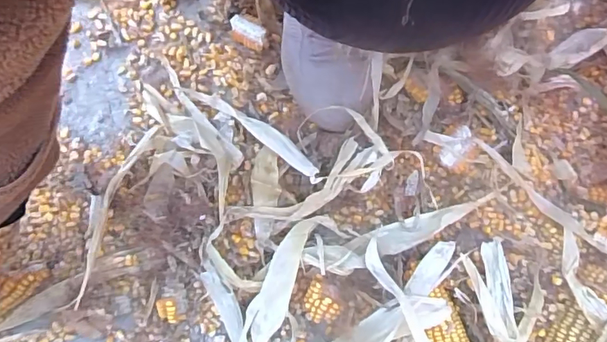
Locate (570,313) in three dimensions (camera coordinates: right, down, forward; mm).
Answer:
(247, 130, 447)

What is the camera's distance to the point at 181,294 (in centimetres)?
52.0

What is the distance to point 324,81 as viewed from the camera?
49.8cm

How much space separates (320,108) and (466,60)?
155mm

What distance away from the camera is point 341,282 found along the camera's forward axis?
0.50 m

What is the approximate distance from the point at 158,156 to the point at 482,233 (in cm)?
33.1

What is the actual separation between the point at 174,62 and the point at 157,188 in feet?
0.47

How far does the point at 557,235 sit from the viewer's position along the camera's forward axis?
1.512ft

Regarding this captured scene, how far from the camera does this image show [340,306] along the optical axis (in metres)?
0.49

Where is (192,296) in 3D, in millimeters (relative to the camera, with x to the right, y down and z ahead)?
(-113, 128, 527)

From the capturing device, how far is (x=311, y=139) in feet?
1.68

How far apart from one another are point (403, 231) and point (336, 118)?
133 millimetres

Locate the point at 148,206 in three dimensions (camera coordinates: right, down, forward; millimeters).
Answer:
(-160, 35, 524)

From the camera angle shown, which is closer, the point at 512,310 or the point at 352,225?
the point at 512,310

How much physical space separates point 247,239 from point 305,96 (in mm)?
161

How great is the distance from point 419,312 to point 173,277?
24.8cm

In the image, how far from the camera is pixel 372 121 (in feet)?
1.58

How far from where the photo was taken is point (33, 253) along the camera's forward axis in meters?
0.55

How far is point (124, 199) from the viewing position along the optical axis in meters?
0.53
